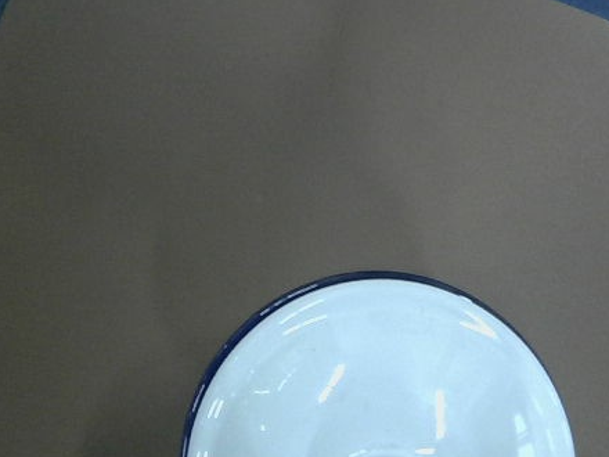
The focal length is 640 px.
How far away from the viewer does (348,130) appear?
286 mm

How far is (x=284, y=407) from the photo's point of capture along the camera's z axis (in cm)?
19.1

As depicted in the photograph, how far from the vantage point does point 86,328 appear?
29.1 cm

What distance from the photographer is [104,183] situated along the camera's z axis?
0.956 feet

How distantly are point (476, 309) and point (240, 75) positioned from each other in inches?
6.20

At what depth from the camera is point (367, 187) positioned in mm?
285

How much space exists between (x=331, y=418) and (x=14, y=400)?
169 mm

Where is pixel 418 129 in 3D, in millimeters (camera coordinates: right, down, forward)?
(51, -44, 284)

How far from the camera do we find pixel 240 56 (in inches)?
11.36

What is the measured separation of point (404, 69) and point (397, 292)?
0.133 m

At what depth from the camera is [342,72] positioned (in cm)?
28.6

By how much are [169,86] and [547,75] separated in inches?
6.70

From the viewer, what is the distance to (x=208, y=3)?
0.950 feet

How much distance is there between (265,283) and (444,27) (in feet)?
0.462

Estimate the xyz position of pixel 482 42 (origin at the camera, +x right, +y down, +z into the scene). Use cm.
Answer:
(8.0, -8.4, 28.3)

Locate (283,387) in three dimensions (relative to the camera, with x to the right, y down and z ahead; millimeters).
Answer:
(-6, 46, 191)

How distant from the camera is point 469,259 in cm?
28.2

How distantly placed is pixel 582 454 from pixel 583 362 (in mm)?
40
